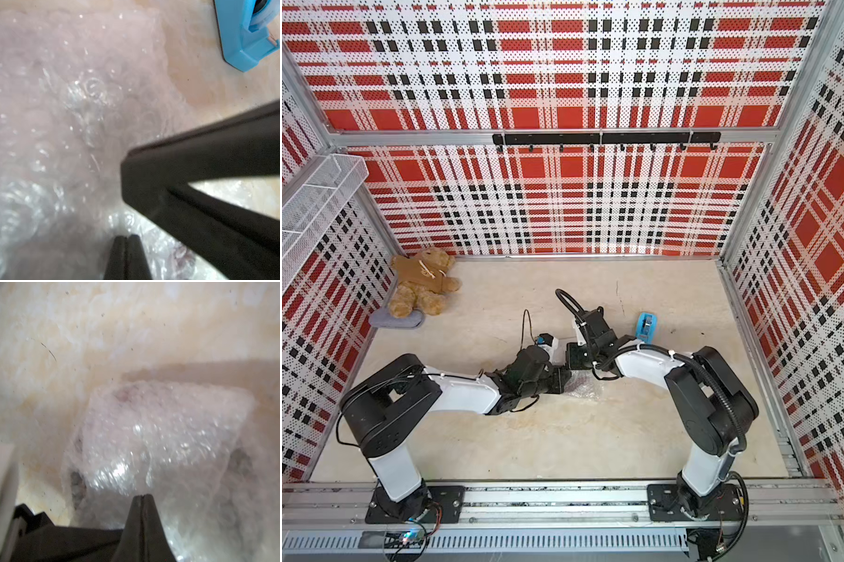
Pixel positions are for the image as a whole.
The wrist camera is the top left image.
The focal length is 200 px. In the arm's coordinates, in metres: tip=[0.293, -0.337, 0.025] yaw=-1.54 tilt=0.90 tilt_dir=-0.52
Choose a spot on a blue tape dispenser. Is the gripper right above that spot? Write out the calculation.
Blue tape dispenser: at (246, 21)
Going straight down, the gripper lands at: (124, 245)
Offset right in the image: about 0.148 m
Offset up in the image: about 0.190 m
Image right, in the arm's axes = (cos(yaw), sin(yaw)) = (cos(-1.54), sin(-1.54)) = (0.031, -1.000)
Image up, in the arm's axes = (-sin(yaw), cos(yaw)) = (1.000, 0.031)
Move = offset right * image right + offset up * image up = 0.148 * (0.031, -1.000) + 0.190 * (1.000, 0.031) = (0.195, -0.142) m
Goal = tip + move = (0.293, -0.337) + (0.195, -0.142) = (0.488, -0.479) m
Distance to move = sqrt(0.195^2 + (-0.142)^2) = 0.241 m
Lined up (within 0.02 m)? 0.241 >= 0.02, so no
